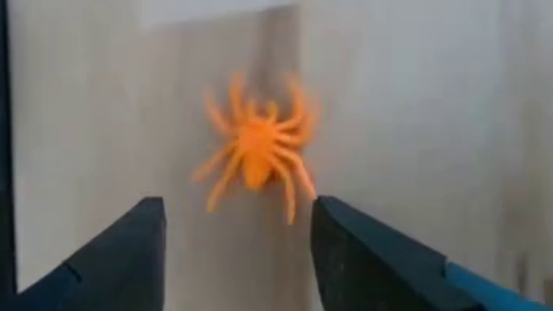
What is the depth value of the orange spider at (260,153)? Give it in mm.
119 millimeters
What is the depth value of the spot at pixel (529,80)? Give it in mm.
101 millimeters
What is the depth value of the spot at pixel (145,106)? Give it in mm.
133 millimeters
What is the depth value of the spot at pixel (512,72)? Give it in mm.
102 millimeters
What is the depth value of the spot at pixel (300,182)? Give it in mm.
118 millimeters
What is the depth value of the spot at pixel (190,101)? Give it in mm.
128 millimeters
